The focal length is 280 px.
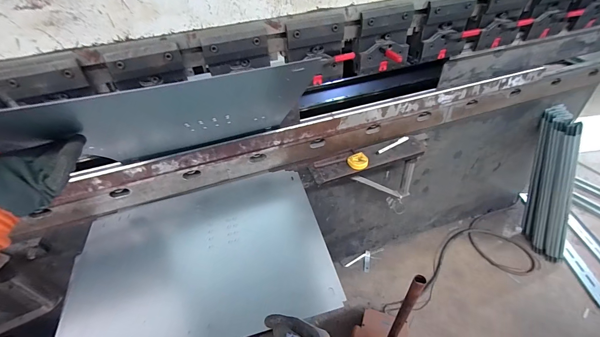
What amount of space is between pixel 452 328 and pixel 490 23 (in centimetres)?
118.3

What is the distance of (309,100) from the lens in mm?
1164

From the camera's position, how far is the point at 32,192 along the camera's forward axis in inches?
14.65

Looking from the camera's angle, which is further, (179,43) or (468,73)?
(468,73)

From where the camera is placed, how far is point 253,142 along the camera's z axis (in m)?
0.83

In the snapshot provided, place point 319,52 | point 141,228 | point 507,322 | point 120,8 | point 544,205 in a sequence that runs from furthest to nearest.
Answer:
point 544,205
point 507,322
point 141,228
point 319,52
point 120,8

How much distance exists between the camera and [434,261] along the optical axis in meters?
1.44

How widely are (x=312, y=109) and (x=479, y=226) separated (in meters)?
1.21

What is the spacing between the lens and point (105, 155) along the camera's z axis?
796mm

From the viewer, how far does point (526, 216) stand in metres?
1.51

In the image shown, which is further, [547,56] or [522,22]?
[547,56]

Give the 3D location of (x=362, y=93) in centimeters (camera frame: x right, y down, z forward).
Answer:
(26.7, -31.8, 120.2)

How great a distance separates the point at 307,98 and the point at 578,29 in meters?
1.02

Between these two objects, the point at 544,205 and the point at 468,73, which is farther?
the point at 544,205

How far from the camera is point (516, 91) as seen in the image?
1.10 m

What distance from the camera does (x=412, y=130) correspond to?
1.04 meters

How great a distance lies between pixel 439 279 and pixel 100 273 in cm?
137.3

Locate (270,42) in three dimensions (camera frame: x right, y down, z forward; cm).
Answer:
(-7.3, -31.4, 70.6)

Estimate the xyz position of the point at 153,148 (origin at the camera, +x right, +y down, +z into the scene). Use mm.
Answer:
(-419, -56, 808)

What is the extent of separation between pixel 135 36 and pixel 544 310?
1.86m

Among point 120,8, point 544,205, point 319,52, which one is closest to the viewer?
point 120,8

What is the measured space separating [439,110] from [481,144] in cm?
38.3

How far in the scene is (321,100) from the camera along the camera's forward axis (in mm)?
1168
